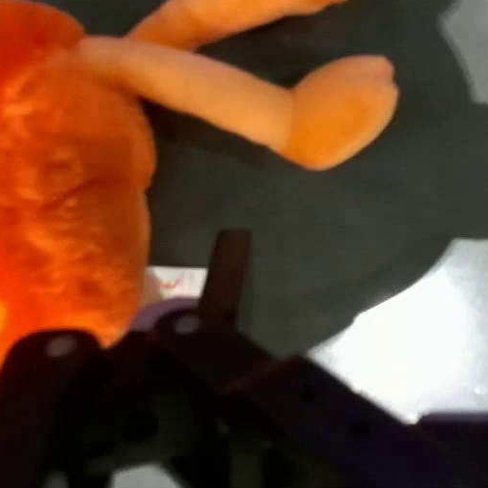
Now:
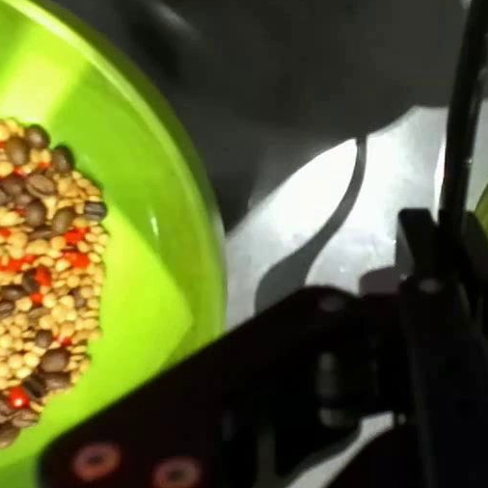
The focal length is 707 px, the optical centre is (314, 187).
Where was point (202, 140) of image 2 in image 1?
out of view
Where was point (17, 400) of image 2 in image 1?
out of view
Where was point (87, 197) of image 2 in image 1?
out of view
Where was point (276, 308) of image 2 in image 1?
on the gripper
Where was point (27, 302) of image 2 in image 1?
out of view
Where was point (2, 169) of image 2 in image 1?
out of view
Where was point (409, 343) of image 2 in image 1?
on the gripper
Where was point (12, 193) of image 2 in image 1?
out of view
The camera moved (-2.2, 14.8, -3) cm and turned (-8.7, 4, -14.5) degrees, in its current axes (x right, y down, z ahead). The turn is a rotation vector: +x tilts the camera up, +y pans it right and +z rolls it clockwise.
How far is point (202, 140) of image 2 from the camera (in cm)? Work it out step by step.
Match in image 1: out of view, so can't triangulate
Depth ≈ 27.4 cm
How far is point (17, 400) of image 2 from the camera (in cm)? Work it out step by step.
Match in image 1: out of view, so can't triangulate
Depth ≈ 27.9 cm
